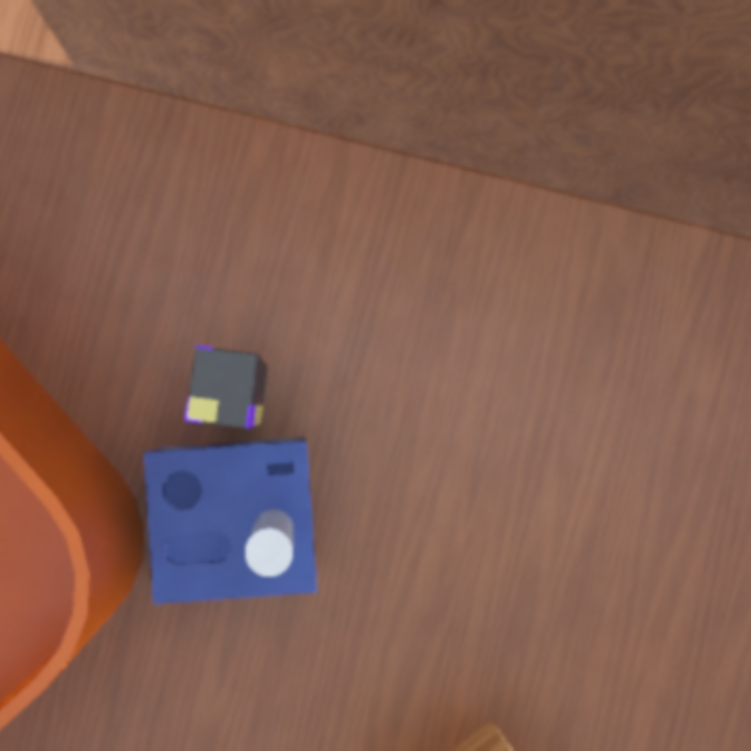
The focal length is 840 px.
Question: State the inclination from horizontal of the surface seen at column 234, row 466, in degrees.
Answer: 0 degrees.

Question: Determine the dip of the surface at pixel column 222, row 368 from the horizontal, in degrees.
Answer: 0 degrees.

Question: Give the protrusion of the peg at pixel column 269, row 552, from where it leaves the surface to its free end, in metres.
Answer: 0.063 m.

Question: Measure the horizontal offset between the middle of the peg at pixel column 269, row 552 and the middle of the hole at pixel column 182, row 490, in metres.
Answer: 0.046 m.

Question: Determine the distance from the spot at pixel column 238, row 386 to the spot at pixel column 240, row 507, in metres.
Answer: 0.079 m.

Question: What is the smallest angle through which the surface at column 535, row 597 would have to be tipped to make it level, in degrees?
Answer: 0 degrees.

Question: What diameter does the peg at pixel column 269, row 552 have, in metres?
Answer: 0.018 m.

